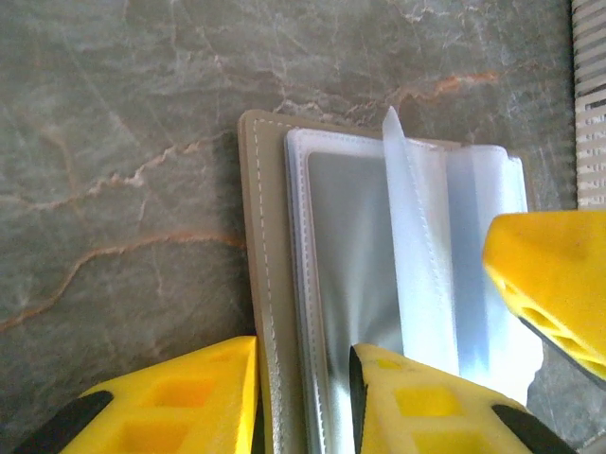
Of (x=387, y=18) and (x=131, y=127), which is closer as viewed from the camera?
(x=131, y=127)

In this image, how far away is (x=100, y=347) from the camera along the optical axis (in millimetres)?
78

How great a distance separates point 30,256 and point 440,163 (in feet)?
0.419

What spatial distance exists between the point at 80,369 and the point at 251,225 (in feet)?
0.155

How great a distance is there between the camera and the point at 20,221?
72 mm

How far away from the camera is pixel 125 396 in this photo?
0.068 m

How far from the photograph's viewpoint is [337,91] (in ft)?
0.398

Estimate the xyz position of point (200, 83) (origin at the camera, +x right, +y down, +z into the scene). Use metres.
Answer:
(-0.025, -0.037, 0.095)

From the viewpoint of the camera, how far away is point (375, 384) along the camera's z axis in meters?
0.070

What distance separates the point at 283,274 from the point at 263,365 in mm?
22

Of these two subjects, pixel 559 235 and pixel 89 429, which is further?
pixel 559 235

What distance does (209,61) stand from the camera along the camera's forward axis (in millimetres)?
97

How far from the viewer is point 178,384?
7.2cm

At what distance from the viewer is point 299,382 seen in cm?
9.3

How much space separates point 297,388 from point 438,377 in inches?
1.41

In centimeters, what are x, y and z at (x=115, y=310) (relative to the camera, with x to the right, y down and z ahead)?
(-4.0, 1.8, 8.0)

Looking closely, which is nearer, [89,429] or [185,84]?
[89,429]

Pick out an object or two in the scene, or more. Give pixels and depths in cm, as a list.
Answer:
- card holder [270,236]: 9.3 cm
